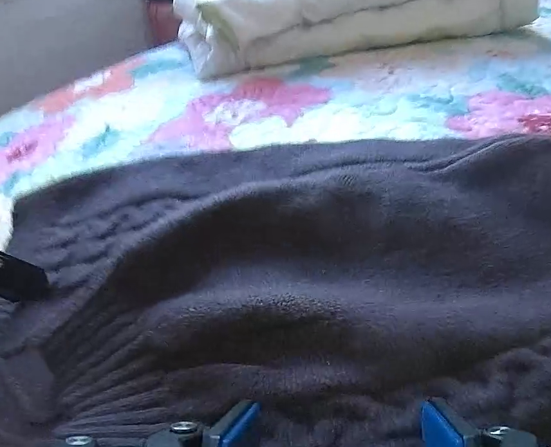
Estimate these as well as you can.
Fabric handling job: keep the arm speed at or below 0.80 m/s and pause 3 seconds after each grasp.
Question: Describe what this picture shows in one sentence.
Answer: A dark, soft piece of fabric with ribbed and textured areas lies on a colorful floral bed cover, with a folded pale cloth behind it and parts of a gripper at the edges.

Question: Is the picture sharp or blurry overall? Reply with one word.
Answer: Blurry

Question: How far apart, point to point, are the point at (397, 236) and the folded cream blanket @ (357, 1)? A rough figure will do. Reply in plain English.
Answer: Straight-line distance, the point at (397, 236) to the folded cream blanket @ (357, 1): 40 centimeters.

Question: Report the point-to-point distance between the point at (321, 107) and the point at (123, 206). A rough figure will do. Reply in plain English.
Answer: Taking depth into account, the point at (321, 107) and the point at (123, 206) are 20 centimeters apart.

Question: For the point at (74, 384) and the point at (123, 206), which is farther from the camera? Reply in plain English.
Answer: Of the point at (74, 384) and the point at (123, 206), the one with the larger depth is the point at (123, 206).

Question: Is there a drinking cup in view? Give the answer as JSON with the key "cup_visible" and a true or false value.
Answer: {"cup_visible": false}

Question: The point at (472, 157) further away than the folded cream blanket @ (357, 1)?
Answer: no

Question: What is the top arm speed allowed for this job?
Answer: 0.80 m/s

